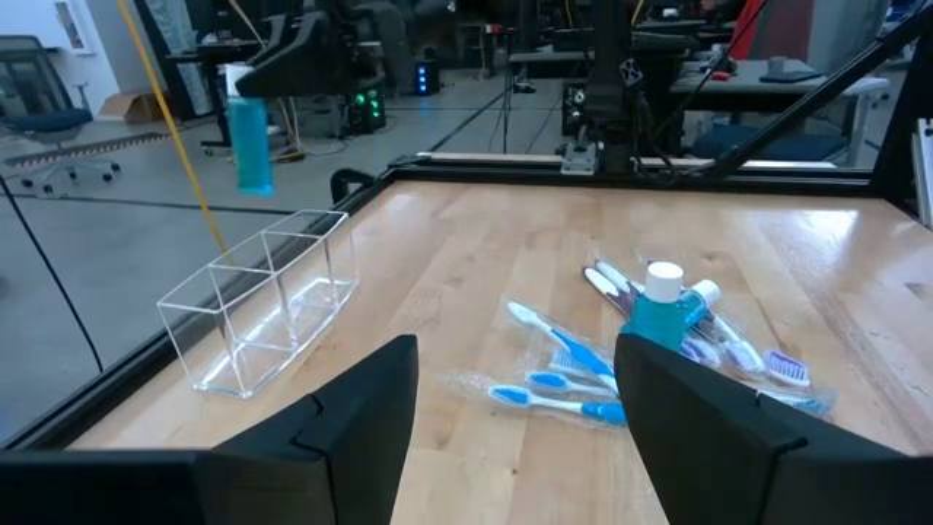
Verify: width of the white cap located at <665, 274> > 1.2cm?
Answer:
Yes
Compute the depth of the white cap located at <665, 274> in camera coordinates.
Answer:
31.2cm
